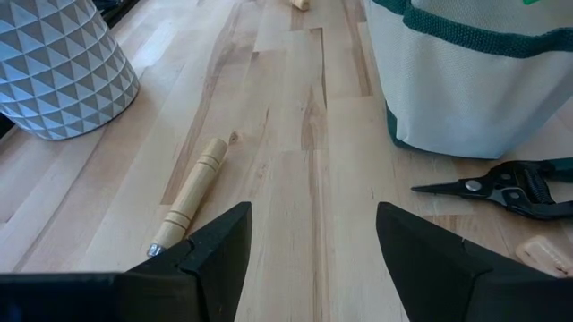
- I need the offset from my fingertips to the white patterned plant pot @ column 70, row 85 along my own left/right, up/down and forward/back axes. Answer in meters.
- Move 0.214 meters left, 0.033 meters up and 0.178 meters forward.
- I need the offset from my fingertips to the wooden handle @ column 177, row 219 along my own left/right, up/down and forward/back axes. Answer in meters.
- Move 0.085 meters left, 0.046 meters down and 0.073 meters forward.
